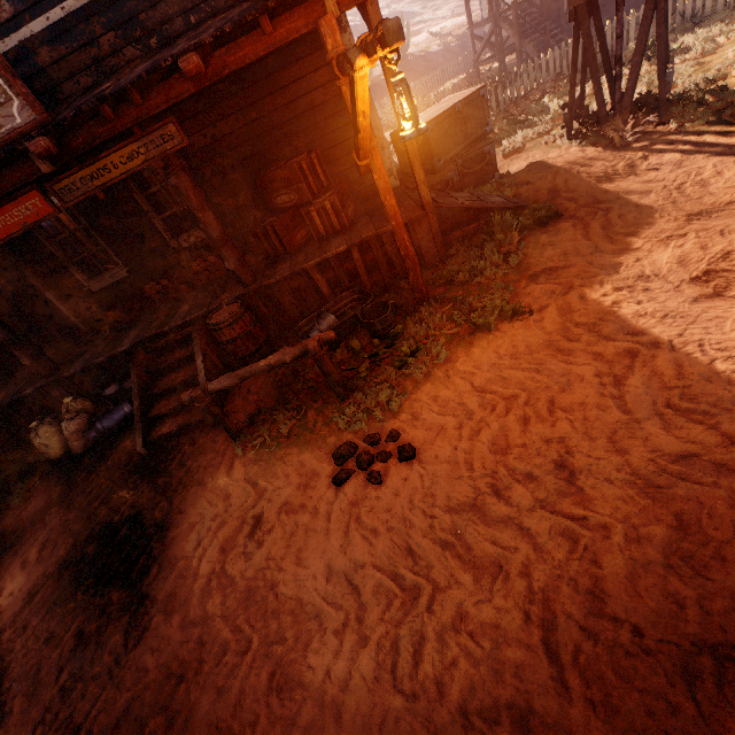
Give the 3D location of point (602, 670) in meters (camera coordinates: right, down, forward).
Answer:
(1.32, 1.70, 2.06)

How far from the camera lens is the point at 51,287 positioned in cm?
737

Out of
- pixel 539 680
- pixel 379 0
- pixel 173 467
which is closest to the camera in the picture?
pixel 539 680

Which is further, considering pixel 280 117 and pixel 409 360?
pixel 280 117

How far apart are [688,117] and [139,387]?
34.4 feet

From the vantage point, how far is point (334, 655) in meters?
2.61

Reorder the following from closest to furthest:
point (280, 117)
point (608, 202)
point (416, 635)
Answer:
point (416, 635), point (608, 202), point (280, 117)

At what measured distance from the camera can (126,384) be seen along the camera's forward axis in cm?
609

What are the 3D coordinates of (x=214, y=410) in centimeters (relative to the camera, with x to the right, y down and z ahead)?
(-185, 52, 443)

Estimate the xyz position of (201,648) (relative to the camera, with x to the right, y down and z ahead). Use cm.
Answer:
(-136, 230, 301)

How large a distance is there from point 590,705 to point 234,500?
341 cm

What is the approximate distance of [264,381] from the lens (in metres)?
5.64

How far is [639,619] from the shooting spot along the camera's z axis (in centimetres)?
215

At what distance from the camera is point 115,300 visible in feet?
25.2

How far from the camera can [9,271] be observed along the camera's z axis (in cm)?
973

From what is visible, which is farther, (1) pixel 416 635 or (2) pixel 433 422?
(2) pixel 433 422

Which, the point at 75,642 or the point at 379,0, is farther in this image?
the point at 379,0

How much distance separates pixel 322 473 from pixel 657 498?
283 cm

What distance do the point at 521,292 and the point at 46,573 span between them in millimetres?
6827

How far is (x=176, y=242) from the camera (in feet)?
23.4

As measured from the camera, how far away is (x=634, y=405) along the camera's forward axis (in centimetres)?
311

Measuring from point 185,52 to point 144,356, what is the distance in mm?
4196

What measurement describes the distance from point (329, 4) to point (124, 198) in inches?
190
